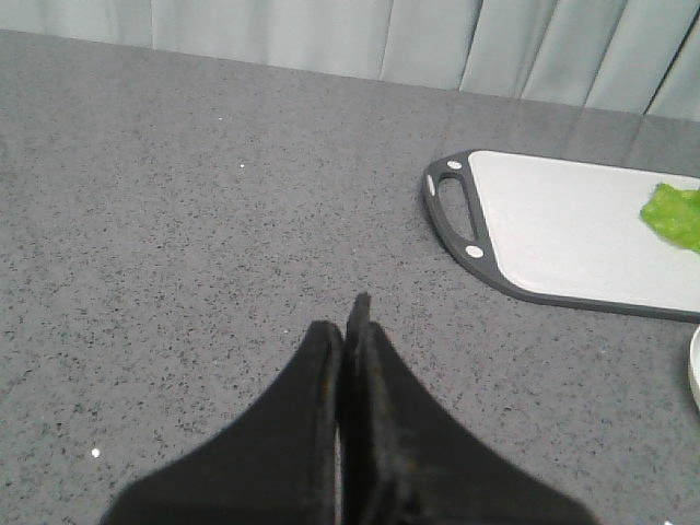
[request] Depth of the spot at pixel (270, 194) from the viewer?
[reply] It's roughly 20.0 in from the lens.
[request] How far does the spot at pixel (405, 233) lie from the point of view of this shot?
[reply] Estimated at 19.1 in.
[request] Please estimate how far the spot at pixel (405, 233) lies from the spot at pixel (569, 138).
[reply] The distance is about 13.3 in.
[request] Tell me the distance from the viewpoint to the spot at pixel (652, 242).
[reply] About 20.3 in.
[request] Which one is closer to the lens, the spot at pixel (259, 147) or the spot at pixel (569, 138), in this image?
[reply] That would be the spot at pixel (259, 147).
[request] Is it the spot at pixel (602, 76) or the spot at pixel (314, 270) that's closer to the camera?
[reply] That's the spot at pixel (314, 270).
